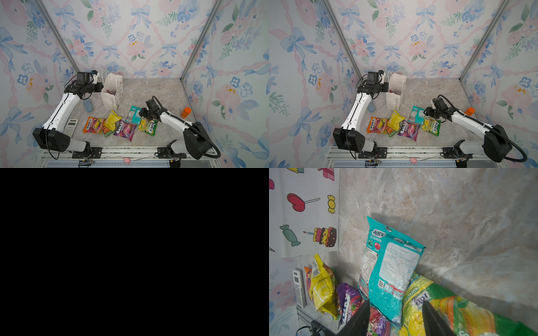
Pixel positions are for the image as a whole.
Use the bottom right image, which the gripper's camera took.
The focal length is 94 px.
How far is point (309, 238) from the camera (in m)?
0.214
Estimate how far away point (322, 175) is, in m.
0.211
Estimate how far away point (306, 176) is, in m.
0.186
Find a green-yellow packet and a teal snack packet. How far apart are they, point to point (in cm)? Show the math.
Green-yellow packet: pixel (443, 306), depth ≈ 12.0 cm
Teal snack packet: pixel (391, 262), depth ≈ 15.3 cm
Offset in the image plane ≈ 8.4 cm
Depth offset = 15.3 - 12.0 = 3.3 cm
Straight-line distance = √(offset in the image plane² + depth offset²) = √(8.4² + 3.3²) = 9.0 cm
